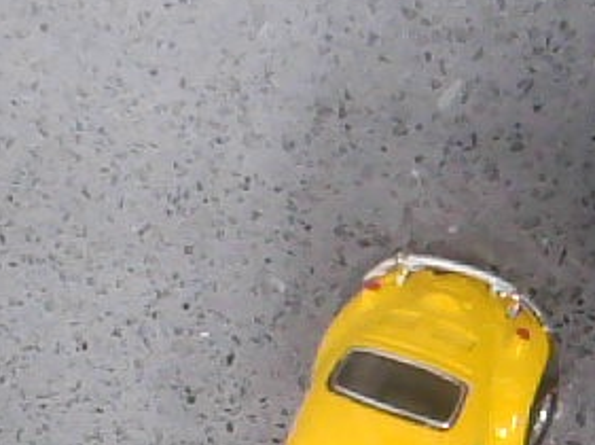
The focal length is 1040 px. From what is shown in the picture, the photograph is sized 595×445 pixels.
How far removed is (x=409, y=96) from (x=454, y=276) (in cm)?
4.2

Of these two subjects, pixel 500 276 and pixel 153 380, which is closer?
pixel 500 276

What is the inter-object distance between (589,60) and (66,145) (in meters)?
0.132

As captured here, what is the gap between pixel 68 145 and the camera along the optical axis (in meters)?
0.268

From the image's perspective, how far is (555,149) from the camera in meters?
0.209

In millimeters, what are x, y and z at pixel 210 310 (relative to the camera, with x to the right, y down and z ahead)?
(-20, 21, 246)

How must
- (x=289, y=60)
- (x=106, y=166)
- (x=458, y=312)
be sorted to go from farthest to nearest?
(x=106, y=166) → (x=289, y=60) → (x=458, y=312)

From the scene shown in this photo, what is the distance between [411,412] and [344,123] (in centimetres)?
7.4

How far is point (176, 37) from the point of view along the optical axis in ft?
0.834

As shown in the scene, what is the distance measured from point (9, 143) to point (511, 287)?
0.142 metres

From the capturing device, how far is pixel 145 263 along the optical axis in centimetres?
25.6

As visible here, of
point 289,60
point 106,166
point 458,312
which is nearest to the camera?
point 458,312

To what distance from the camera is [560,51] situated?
0.688 feet

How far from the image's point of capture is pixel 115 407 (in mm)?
258

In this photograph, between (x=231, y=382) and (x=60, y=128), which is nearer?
(x=231, y=382)

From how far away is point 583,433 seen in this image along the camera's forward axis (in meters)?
0.203

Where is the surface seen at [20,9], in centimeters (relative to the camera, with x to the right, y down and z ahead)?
(-6.9, -5.3, 27.7)

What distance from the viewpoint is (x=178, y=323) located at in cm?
25.1

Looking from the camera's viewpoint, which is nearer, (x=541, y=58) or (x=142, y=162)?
(x=541, y=58)

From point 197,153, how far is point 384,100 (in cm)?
4.9

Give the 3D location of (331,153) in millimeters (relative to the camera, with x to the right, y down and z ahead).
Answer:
(8, -15, 233)

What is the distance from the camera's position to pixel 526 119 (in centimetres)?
21.2

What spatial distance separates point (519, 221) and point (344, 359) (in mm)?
47
